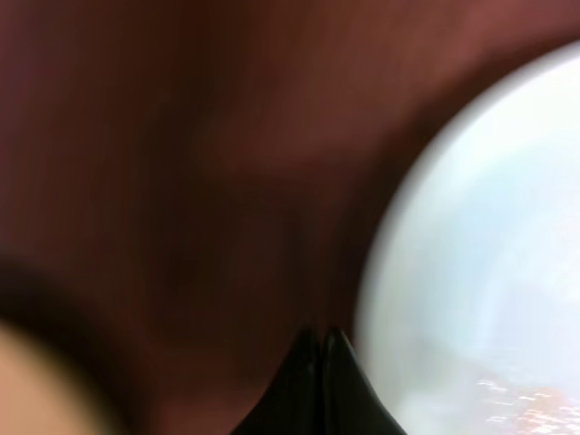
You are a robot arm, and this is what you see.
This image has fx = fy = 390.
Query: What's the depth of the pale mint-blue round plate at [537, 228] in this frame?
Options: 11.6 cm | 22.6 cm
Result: 11.6 cm
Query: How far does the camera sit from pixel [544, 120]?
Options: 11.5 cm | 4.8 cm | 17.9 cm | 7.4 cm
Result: 11.5 cm
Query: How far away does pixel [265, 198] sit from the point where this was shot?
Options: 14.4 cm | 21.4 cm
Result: 14.4 cm
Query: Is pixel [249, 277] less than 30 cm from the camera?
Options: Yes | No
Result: Yes
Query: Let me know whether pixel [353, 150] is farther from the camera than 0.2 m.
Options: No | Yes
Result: No
